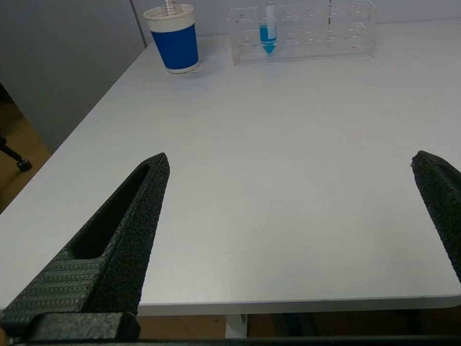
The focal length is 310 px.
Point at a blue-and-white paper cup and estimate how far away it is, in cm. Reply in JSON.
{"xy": [171, 28], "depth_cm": 46.4}
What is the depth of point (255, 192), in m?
0.30
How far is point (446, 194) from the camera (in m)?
0.10
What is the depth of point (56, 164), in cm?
35.6
